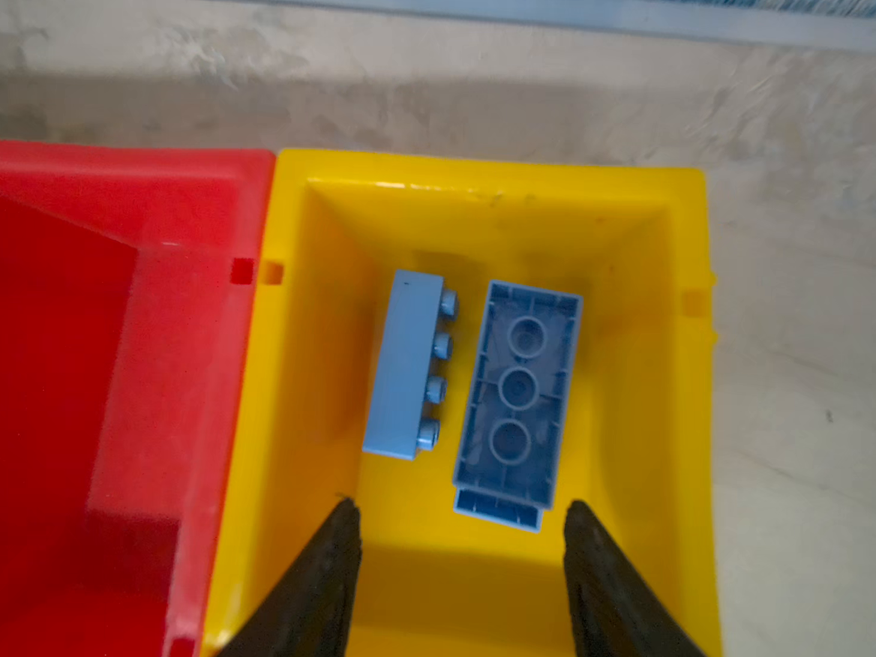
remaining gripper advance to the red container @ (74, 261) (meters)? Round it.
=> The red container @ (74, 261) is 0.09 m ahead.
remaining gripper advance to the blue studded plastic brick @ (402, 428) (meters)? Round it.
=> The blue studded plastic brick @ (402, 428) is 0.05 m ahead.
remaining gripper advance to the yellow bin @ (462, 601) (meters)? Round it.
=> The yellow bin @ (462, 601) is 0.03 m ahead.
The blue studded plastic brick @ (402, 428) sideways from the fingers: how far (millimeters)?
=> Around 22 mm to the left.
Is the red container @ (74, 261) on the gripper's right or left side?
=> Should be left.
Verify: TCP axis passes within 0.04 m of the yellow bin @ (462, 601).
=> nope
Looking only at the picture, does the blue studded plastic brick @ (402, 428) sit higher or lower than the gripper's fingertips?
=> In the picture, the blue studded plastic brick @ (402, 428) appears higher than the gripper's fingertips.
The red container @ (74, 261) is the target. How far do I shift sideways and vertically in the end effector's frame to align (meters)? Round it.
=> In gripper coordinates, pointing the fingers straight at the red container @ (74, 261) calls for a shift of 0.16 m to the left and 0.03 m up.
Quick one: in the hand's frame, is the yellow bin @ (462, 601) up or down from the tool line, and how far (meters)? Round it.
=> The gripper's vertical error to the yellow bin @ (462, 601), expressed in its own frame, is 0.08 m down.
